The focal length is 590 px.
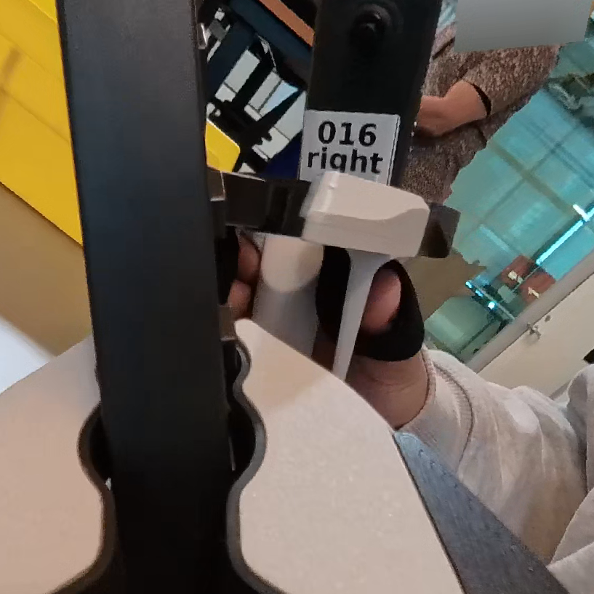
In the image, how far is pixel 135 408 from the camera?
87mm

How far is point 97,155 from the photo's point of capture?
3.32 inches

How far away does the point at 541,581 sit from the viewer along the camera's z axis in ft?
0.24

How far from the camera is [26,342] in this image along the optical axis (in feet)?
0.82

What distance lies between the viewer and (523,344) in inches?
157.81

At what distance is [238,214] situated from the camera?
195 millimetres

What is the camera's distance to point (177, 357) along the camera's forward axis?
0.289 ft
